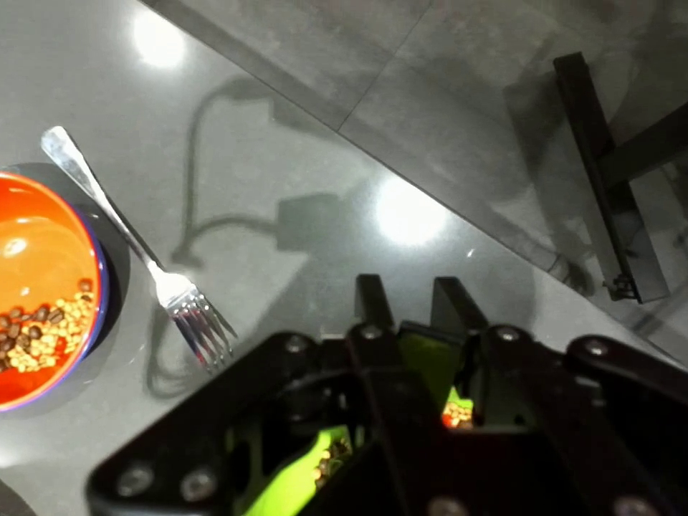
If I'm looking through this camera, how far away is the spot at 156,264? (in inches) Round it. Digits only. 14
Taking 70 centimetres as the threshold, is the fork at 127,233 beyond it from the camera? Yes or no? No
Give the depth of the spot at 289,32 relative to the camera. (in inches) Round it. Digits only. 52
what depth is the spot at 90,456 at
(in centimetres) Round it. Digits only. 33
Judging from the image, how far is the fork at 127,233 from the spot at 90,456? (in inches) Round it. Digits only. 6
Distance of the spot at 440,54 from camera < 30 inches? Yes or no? No
